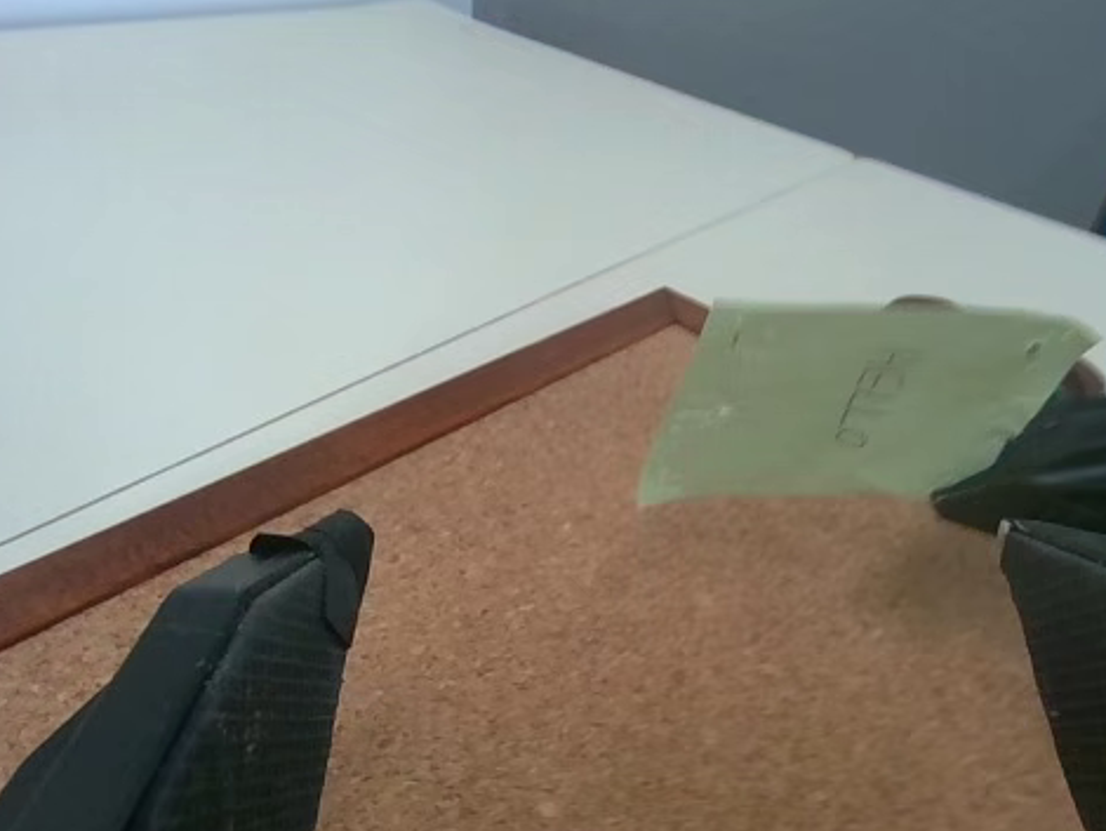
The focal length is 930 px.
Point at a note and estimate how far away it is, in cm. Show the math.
Position in the image: (869, 396)
Edges: (671, 402), (1045, 402)
Span in the image = 1045 - 671 = 374 px
Actual span ≈ 7.4 cm
Distance from the camera = focal length · actual span / span in the image = 930 · 7.4 / 374 = 18.4 cm
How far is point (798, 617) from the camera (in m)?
0.212
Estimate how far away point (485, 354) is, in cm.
30.5
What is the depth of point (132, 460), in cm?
23.3
